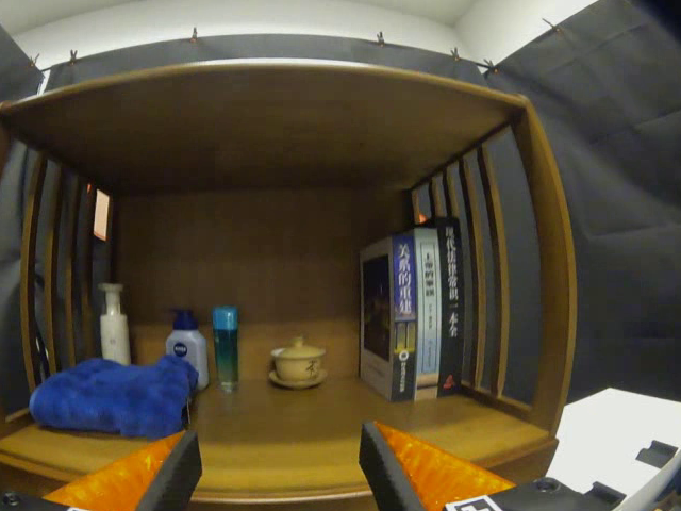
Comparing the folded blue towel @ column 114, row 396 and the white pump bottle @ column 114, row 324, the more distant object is the white pump bottle.
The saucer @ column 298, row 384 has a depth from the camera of 44.7 cm.
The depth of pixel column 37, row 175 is 26.7 cm.
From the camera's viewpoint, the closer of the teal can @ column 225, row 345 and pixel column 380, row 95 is pixel column 380, row 95.
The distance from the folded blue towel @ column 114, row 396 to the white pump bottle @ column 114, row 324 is 19.9 cm.
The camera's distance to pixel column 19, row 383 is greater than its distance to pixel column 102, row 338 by 20.9 cm.
